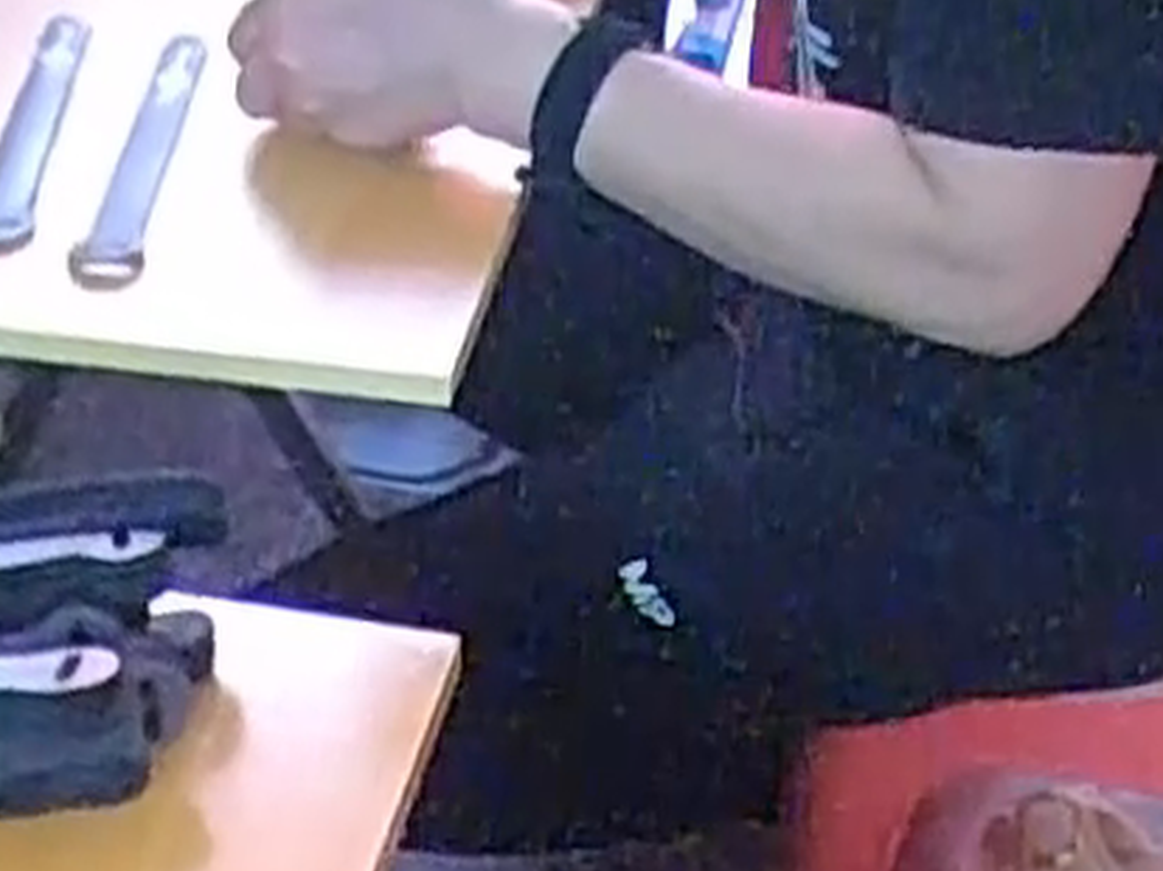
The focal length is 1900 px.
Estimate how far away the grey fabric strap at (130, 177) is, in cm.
79.6
